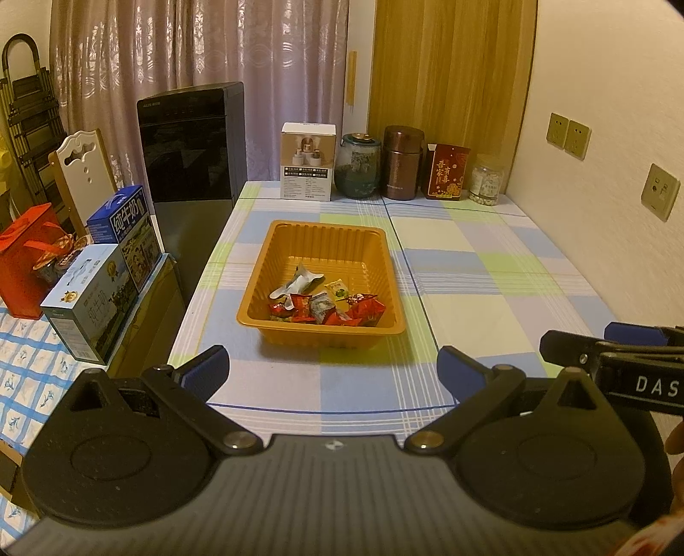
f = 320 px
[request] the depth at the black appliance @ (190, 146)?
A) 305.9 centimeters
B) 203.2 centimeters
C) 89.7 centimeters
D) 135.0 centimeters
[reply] C
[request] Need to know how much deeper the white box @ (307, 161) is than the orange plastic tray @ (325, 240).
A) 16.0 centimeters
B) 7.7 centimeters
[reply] A
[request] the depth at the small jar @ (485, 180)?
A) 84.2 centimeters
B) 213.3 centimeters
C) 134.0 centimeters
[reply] A
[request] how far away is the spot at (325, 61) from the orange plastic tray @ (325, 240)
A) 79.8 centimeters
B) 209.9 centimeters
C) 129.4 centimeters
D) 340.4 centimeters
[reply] C
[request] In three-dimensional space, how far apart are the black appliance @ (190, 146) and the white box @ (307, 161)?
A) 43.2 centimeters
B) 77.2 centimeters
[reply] A
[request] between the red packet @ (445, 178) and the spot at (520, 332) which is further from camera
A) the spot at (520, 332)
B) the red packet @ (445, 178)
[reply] B
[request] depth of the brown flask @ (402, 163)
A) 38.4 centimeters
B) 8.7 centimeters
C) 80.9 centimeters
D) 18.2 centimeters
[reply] C
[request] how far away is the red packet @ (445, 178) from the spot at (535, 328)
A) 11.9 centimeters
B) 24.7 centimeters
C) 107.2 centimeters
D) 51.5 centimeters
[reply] D
